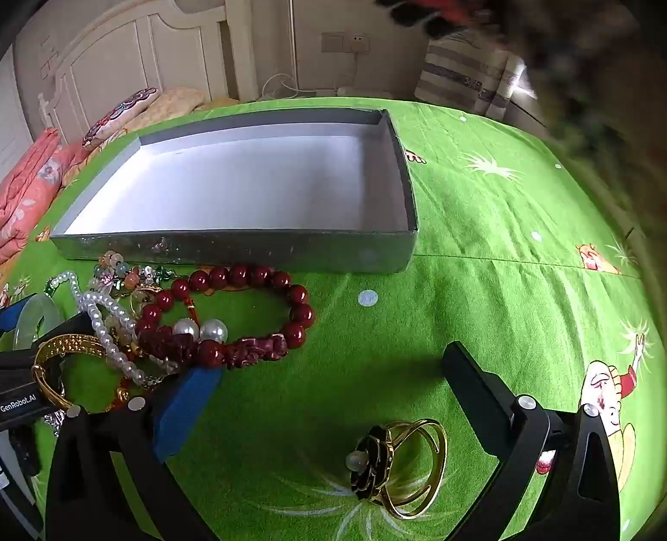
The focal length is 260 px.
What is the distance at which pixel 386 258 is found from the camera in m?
0.126

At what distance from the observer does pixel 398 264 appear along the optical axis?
0.129 meters

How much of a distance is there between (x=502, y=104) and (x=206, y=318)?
0.601m

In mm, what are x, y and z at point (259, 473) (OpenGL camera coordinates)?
(-30, -82, -80)

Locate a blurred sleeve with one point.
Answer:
[588, 77]

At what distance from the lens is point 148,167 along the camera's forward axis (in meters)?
0.226

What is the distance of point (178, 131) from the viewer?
227mm

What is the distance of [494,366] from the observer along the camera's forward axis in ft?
0.344

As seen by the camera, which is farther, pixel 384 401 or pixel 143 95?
pixel 143 95

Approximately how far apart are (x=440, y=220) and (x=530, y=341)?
9.6cm

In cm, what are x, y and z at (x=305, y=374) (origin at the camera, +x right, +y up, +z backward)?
(-1.2, -4.5, -10.8)

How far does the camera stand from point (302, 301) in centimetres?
12.3

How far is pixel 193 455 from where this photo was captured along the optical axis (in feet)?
0.268

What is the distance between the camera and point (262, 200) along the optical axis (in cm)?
17.4

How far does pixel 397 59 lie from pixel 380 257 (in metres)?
1.015

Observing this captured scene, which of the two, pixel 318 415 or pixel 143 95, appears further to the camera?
pixel 143 95

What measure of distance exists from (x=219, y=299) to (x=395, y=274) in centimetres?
9.4

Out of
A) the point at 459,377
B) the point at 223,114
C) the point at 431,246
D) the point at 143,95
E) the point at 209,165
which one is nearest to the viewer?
the point at 459,377
